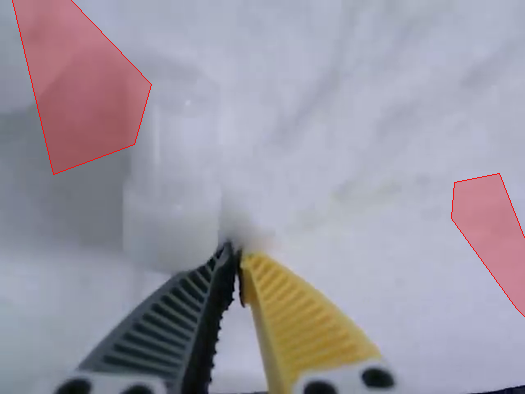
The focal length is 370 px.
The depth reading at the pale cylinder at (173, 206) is 113mm.
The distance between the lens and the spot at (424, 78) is 93mm.
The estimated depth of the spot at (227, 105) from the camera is 96mm.
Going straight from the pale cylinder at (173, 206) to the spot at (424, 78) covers 78mm.
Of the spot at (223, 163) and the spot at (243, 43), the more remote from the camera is the spot at (223, 163).
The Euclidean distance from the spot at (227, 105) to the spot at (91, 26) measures 35mm.
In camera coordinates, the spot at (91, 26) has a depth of 83mm.
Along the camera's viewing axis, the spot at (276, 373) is 85mm out.
